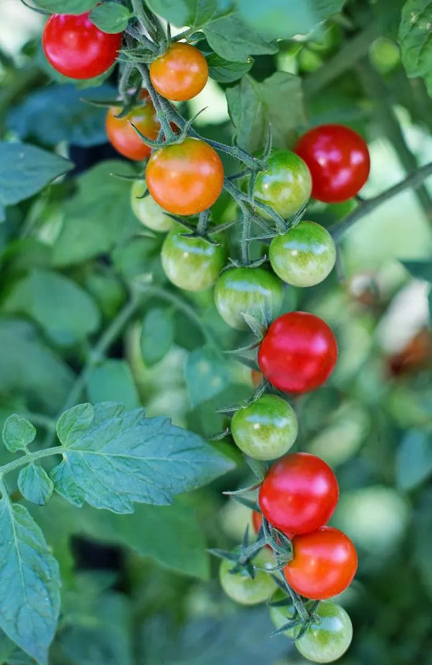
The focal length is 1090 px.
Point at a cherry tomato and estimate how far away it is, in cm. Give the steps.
Pixel: (299, 493)
Edges: (276, 527), (322, 460)
Size in the image = √((322 - 276)² + (527 - 460)²) = 81 px
Physical size ≈ 2.6 cm
Distance = focal length · physical size / size in the image = 1090 · 2.6 / 81 = 35.0 cm
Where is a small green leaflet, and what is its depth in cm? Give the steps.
Pixel: (132, 457)
Edges: (63, 445), (228, 470)
Size in the image = √((228 - 63)² + (470 - 445)²) = 167 px
Physical size ≈ 5.5 cm
Distance = focal length · physical size / size in the image = 1090 · 5.5 / 167 = 35.9 cm
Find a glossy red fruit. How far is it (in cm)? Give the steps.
Pixel: (298, 352)
Edges: (279, 389), (316, 316)
Size in the image = √((316 - 279)² + (389 - 316)²) = 82 px
Physical size ≈ 2.7 cm
Distance = focal length · physical size / size in the image = 1090 · 2.7 / 82 = 35.9 cm
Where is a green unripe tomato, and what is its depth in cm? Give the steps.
Pixel: (247, 295)
Edges: (215, 302), (282, 289)
Size in the image = √((282 - 215)² + (302 - 289)²) = 68 px
Physical size ≈ 2.3 cm
Distance = focal length · physical size / size in the image = 1090 · 2.3 / 68 = 36.9 cm
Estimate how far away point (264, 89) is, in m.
0.388
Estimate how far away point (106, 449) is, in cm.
35.8
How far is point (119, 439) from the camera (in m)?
0.358
